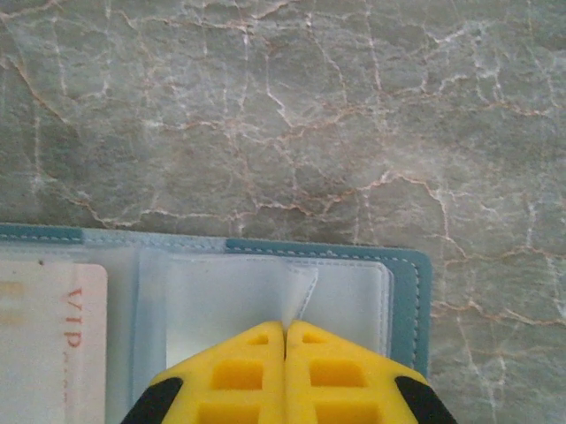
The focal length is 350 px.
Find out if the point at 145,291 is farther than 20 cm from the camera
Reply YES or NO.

NO

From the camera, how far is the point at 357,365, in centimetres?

The depth is 7.0 cm.

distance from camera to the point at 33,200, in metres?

That's 0.104 m.

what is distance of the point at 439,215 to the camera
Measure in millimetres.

Maybe 99 mm.

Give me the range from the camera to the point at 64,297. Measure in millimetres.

Maybe 90 mm.

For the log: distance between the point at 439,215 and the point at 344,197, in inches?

It comes to 1.1 in.

